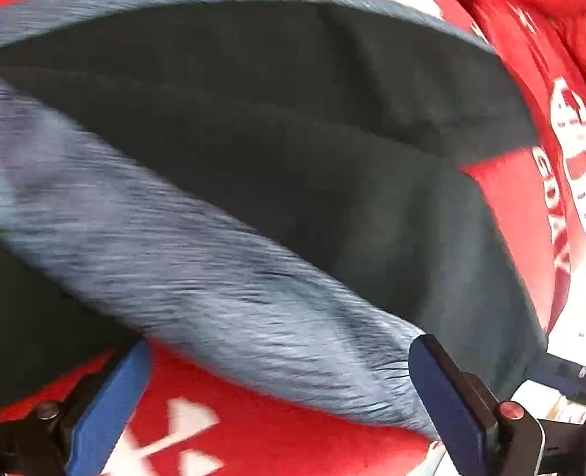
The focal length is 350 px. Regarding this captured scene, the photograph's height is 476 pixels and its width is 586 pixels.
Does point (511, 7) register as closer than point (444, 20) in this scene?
No

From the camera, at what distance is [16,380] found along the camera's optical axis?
105 millimetres

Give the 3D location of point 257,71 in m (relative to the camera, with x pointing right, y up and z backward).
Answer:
(-0.019, 0.094, -0.181)

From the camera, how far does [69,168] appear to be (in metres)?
0.113

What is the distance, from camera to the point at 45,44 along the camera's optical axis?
0.131 m

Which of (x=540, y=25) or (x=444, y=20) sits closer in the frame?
(x=444, y=20)

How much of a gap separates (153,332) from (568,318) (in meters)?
0.497

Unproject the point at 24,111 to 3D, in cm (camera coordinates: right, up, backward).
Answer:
(-11.4, 5.4, -11.0)

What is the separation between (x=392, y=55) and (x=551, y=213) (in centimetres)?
27.7

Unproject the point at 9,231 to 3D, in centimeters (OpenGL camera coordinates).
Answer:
(-10.8, 0.3, -10.2)

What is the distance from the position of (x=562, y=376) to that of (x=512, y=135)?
9.28 inches

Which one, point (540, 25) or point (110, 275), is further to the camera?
point (540, 25)

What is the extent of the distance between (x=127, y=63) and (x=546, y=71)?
592 millimetres

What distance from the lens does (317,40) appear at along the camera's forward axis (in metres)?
0.203

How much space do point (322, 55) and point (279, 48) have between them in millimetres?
30

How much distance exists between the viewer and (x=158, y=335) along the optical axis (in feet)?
0.381

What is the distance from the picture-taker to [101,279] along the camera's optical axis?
109 mm

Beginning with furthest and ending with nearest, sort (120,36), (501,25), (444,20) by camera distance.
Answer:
1. (501,25)
2. (444,20)
3. (120,36)

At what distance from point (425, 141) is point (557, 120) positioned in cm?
36.4

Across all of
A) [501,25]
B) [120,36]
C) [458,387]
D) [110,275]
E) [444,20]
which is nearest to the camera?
[458,387]

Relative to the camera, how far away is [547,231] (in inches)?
12.74

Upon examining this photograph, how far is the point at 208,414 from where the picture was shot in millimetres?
141

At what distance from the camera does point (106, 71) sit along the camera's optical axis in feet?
0.470
